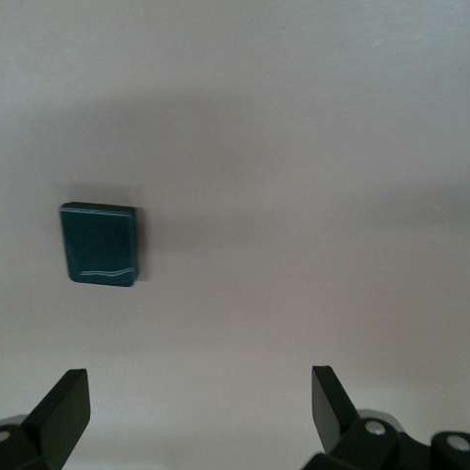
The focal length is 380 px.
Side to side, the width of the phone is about 72 millimeters.
